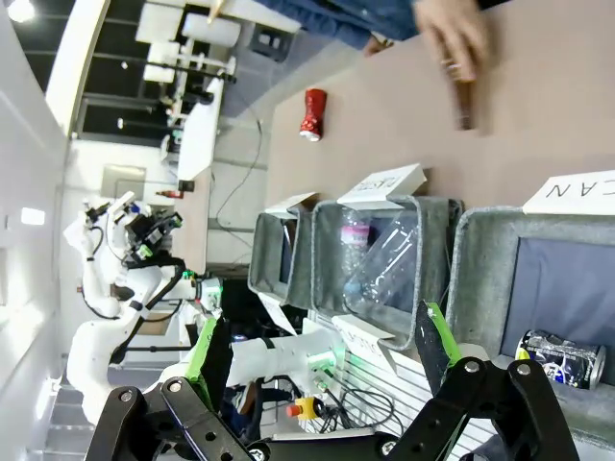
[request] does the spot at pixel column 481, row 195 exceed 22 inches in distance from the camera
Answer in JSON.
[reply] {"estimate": false}
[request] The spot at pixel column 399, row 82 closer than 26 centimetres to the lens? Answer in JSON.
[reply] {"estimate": false}
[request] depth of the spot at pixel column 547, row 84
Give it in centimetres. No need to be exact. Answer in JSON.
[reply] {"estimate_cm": 34}
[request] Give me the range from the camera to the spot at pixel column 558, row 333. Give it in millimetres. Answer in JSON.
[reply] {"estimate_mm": 322}
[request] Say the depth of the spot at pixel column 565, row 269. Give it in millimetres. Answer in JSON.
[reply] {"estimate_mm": 326}
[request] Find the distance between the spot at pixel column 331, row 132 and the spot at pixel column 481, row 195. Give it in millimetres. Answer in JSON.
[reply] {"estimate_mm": 472}
